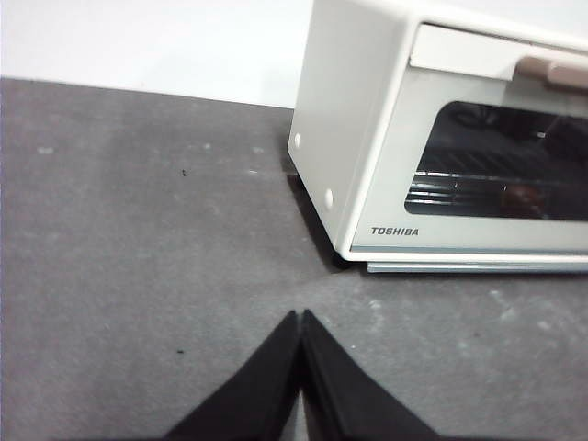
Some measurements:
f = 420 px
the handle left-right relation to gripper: right
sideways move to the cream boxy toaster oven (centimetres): 5.4 to the right
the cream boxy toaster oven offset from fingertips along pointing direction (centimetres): 17.4
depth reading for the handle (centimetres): 24.6
